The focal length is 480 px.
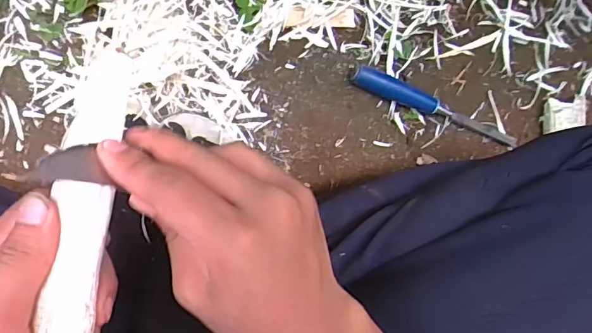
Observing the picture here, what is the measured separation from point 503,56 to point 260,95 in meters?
0.307

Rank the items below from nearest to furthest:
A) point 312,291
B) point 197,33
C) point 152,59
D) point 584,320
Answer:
point 312,291 → point 584,320 → point 152,59 → point 197,33

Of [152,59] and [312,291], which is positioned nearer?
[312,291]

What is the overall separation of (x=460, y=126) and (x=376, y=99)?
0.365 feet

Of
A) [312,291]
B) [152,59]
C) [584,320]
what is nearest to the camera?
[312,291]

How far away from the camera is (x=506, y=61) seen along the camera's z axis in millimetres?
594

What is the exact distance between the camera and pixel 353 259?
0.374 m

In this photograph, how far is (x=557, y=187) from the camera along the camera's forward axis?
30.9 centimetres

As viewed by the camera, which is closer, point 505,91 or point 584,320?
point 584,320

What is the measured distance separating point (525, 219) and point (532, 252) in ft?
0.078

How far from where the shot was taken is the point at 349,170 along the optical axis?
551 millimetres

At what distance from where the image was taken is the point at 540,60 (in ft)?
1.979

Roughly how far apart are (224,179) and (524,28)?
0.535 meters

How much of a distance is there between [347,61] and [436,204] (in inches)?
9.83

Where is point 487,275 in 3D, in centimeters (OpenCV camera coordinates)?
(13.2, 7.4, 32.8)

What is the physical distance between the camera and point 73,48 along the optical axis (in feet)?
1.625

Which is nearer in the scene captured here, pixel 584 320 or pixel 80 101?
pixel 584 320

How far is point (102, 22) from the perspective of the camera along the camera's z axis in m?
0.495

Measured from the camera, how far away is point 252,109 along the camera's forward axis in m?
0.529

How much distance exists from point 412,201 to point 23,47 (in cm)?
41.8

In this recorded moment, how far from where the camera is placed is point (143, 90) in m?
0.493

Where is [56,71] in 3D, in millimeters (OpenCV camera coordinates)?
(-248, -99, 496)

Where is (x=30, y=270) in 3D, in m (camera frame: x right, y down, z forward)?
(-0.111, 0.043, 0.199)
